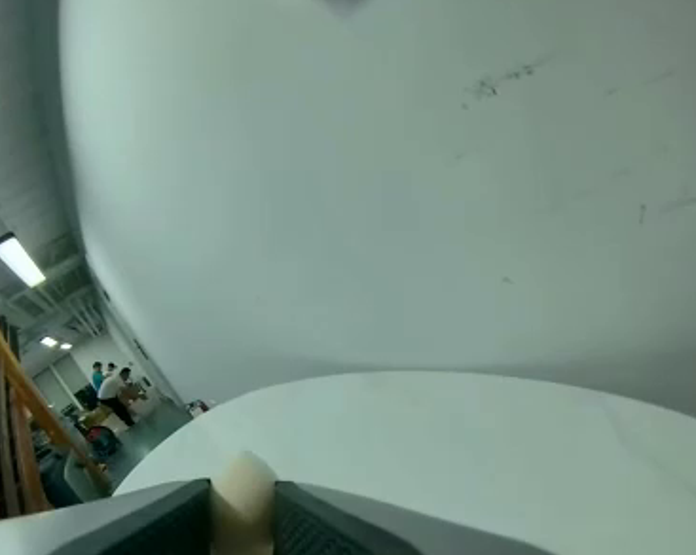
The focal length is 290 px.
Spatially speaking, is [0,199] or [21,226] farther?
[21,226]

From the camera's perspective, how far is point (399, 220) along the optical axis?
389 millimetres

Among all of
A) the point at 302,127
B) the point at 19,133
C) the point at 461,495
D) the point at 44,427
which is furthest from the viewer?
the point at 44,427

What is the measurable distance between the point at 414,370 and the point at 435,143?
1.109 feet

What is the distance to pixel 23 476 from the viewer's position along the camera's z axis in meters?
0.730

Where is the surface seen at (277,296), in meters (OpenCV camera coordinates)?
(-0.152, 0.039, 0.623)

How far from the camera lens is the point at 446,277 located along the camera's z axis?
1.260ft

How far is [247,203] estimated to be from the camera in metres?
0.535

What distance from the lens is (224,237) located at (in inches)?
24.93

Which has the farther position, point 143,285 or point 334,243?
point 143,285

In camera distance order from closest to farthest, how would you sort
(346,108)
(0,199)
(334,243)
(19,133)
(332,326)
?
(346,108)
(334,243)
(332,326)
(19,133)
(0,199)

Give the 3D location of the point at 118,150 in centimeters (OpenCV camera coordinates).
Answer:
(-70.1, -47.0, 73.8)

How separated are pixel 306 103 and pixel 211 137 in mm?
235

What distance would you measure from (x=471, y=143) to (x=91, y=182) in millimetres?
1561

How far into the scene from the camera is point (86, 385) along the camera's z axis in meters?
3.284

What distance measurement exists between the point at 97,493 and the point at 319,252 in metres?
2.781

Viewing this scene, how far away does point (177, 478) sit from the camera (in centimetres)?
42.3

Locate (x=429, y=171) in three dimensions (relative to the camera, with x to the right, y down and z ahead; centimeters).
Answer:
(9.4, -11.9, 33.9)

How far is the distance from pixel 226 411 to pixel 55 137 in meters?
1.892

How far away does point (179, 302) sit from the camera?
42.06 inches

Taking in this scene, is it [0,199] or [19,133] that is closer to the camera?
[19,133]

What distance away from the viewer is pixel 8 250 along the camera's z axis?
121.8 cm

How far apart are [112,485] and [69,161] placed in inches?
123.36
